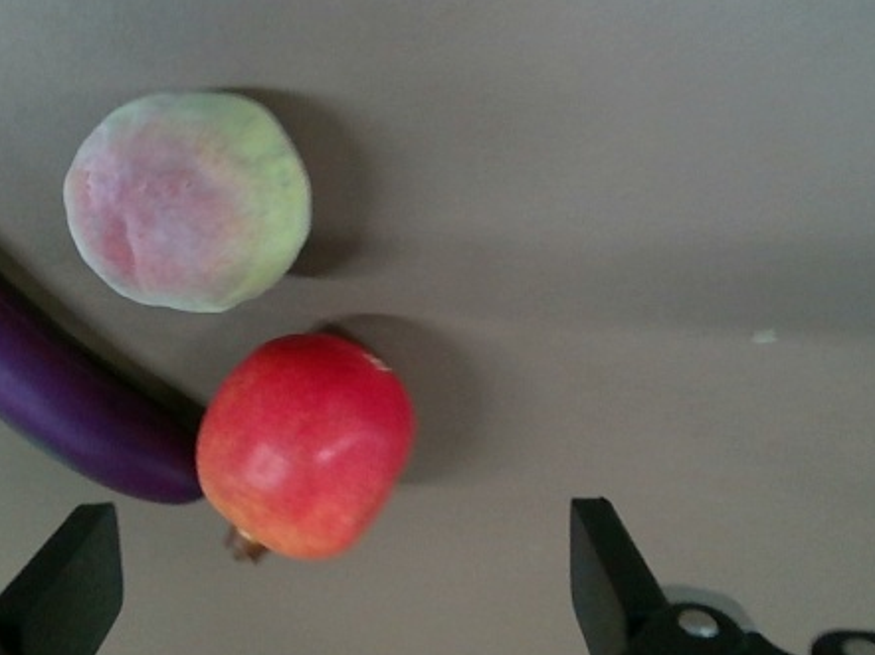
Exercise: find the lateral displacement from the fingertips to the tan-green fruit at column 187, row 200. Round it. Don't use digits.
Five centimetres to the left.

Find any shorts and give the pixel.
Not in the image.

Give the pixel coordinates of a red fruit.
column 307, row 442

